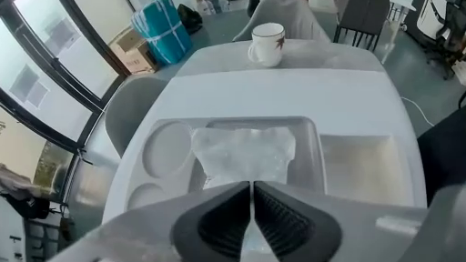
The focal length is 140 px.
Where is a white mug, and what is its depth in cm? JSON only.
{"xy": [268, 45], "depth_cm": 27.4}
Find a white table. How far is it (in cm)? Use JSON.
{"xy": [298, 89], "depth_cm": 27.6}
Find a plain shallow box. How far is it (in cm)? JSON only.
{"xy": [366, 166], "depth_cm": 17.2}
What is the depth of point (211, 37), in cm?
204.3
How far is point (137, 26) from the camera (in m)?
1.276
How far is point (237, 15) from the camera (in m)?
2.586
